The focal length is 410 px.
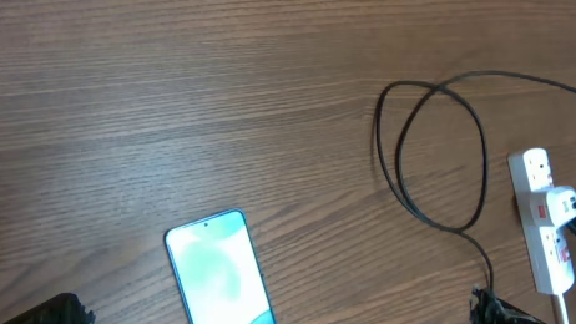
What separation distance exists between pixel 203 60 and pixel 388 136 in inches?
9.18

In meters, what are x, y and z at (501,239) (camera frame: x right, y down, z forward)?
(0.297, 0.108, 0.563)

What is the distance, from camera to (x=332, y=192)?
0.44m

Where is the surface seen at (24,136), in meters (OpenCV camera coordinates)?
(-0.209, -0.020, 0.317)

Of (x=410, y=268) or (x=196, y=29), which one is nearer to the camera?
(x=196, y=29)

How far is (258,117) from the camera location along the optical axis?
0.41m

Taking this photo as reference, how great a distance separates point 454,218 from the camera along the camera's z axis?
1.719 ft

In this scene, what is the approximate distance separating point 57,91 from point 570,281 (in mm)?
683

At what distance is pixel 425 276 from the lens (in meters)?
0.49

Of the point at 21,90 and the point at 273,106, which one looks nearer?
the point at 21,90

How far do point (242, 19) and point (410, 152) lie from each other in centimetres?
25.5

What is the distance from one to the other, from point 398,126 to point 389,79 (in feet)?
0.20

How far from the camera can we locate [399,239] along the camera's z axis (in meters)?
0.48

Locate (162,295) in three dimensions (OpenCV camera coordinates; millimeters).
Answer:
(-109, 117, 348)

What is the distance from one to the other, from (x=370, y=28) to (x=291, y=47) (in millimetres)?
120

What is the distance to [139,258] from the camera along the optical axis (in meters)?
0.34

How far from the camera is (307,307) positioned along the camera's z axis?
16.19 inches

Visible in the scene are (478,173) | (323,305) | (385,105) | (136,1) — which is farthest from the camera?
(478,173)

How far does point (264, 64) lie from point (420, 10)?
9.97 inches

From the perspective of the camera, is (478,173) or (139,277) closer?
(139,277)

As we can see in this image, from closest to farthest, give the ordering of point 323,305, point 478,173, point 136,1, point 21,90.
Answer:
point 21,90 → point 136,1 → point 323,305 → point 478,173

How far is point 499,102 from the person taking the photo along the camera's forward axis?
59.8 cm

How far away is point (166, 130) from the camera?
14.54 inches
